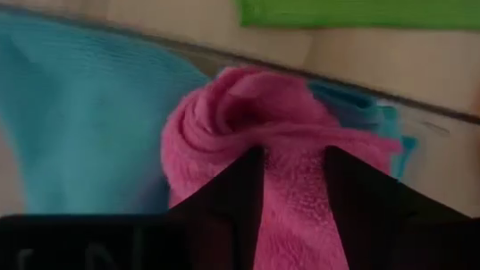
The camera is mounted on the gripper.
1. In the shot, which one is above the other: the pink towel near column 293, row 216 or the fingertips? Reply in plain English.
The fingertips appear above the pink towel near column 293, row 216 in the shot.
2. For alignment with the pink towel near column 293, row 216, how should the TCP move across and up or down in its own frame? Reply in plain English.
The sideways and vertical offset from the gripper's axis to the pink towel near column 293, row 216 is 0.1 centimeters left and 3.0 centimeters down.
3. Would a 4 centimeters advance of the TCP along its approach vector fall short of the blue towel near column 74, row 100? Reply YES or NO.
YES
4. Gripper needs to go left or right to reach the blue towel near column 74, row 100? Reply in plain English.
To center on the blue towel near column 74, row 100, the arm must translate left.
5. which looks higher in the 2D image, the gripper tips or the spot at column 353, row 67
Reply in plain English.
The spot at column 353, row 67 is higher in the 2D image.
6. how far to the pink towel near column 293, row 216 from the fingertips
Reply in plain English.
From the fingertips, the distance to the pink towel near column 293, row 216 comes to 3.0 centimeters.
